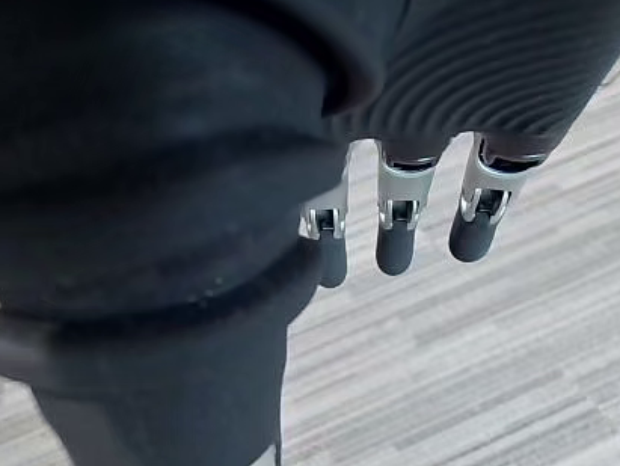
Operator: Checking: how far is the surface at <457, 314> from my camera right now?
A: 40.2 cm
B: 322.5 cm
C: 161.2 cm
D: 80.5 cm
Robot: D: 80.5 cm
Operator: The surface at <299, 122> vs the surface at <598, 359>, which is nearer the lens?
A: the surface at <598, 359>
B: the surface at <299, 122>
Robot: B: the surface at <299, 122>
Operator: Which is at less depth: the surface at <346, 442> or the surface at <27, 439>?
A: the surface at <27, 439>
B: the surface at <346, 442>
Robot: B: the surface at <346, 442>
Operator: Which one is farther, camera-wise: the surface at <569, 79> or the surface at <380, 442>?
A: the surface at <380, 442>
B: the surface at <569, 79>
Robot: A: the surface at <380, 442>
